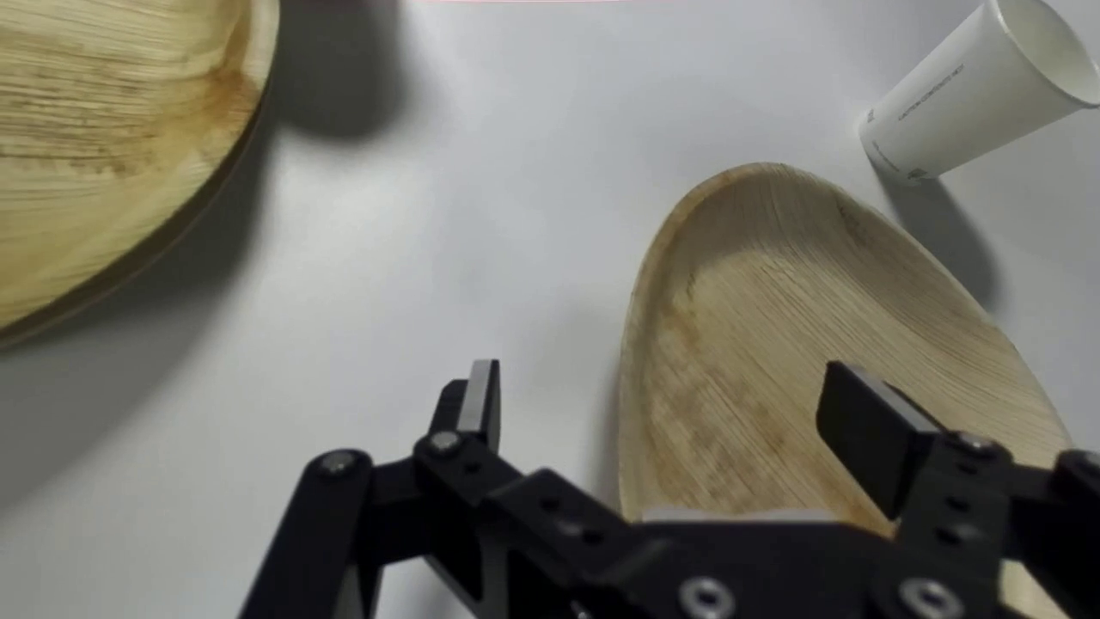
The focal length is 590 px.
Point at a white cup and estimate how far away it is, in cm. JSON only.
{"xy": [1006, 78], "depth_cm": 29.1}
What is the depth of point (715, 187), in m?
0.247
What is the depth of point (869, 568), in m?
0.077
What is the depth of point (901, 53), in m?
0.437
